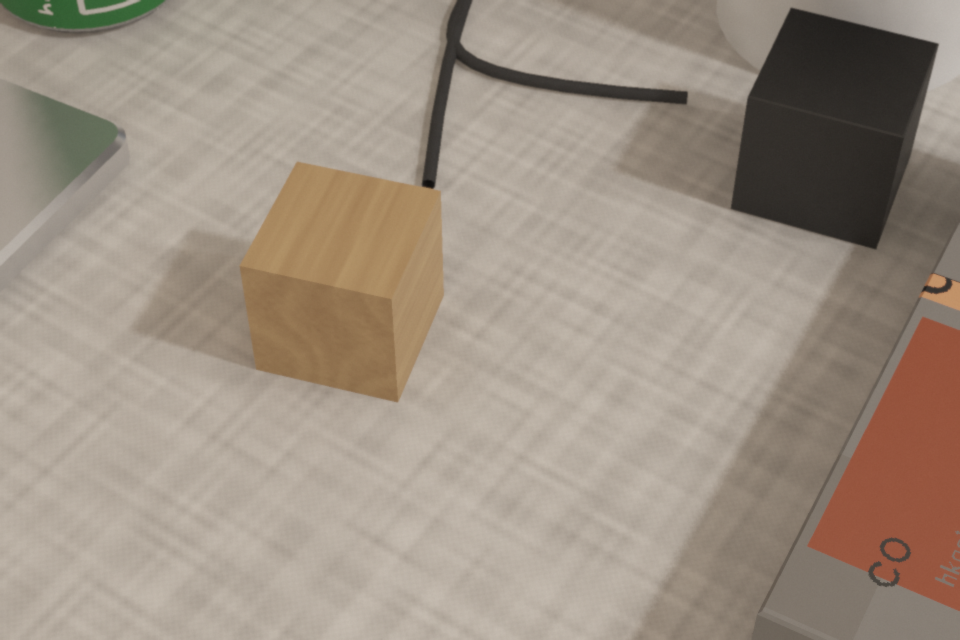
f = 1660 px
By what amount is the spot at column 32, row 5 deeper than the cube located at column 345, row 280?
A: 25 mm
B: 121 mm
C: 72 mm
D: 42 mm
B
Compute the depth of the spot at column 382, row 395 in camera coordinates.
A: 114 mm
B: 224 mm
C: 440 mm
C
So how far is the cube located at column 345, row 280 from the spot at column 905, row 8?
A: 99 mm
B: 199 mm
B
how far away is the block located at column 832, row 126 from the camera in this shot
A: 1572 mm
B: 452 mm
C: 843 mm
B
